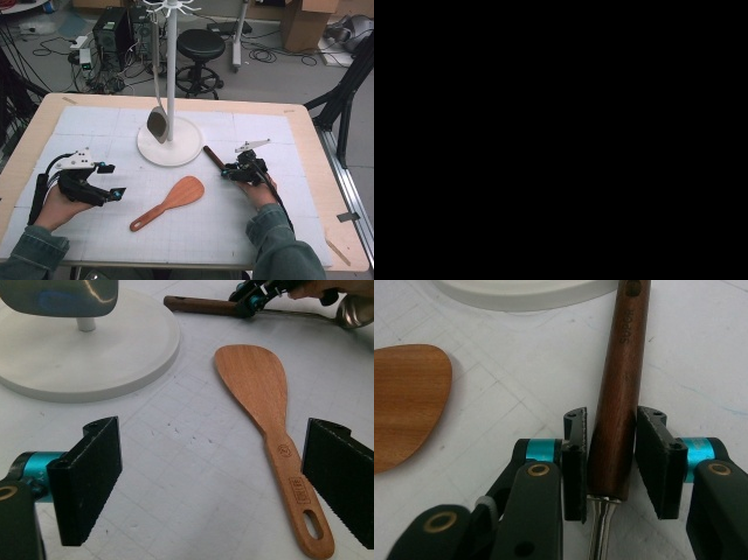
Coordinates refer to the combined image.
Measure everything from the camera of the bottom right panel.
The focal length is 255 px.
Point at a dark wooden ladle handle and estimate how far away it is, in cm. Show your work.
Position in the image: (622, 379)
Opposite edges: (601, 386), (638, 390)
Apparent size = √((638 - 601)² + (390 - 386)²) = 37 px
True size ≈ 1.4 cm
Distance = focal length · true size / apparent size = 255 · 1.4 / 37 = 9.6 cm
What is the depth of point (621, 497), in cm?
8.1
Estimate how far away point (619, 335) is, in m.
0.103
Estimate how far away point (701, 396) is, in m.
0.116
